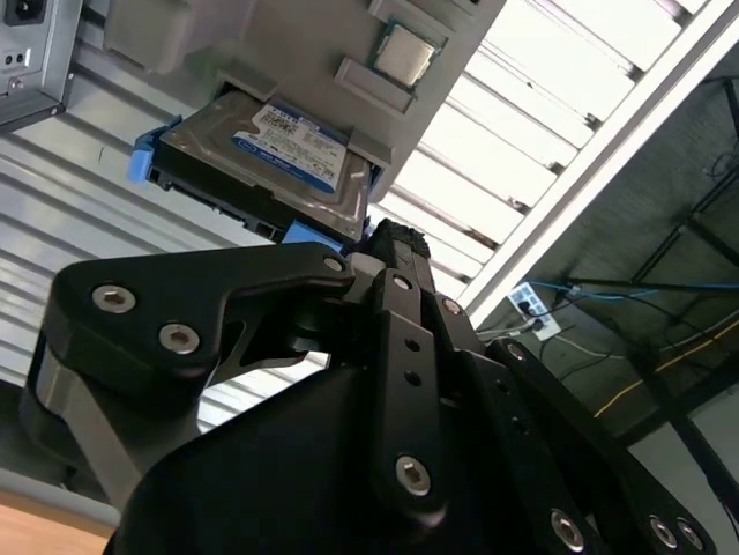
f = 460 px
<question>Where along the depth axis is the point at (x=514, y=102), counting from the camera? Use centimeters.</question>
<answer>Depth: 33.2 cm.</answer>
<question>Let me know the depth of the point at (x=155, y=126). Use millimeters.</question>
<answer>I'd estimate 352 mm.</answer>
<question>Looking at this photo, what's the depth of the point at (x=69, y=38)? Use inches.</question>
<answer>About 12.3 in.</answer>
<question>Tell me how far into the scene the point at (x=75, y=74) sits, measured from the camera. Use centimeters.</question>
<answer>About 33.4 cm.</answer>
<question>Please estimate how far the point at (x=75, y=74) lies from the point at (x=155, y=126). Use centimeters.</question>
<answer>It's about 6.3 cm.</answer>
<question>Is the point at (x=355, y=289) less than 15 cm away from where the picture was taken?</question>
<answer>Yes</answer>
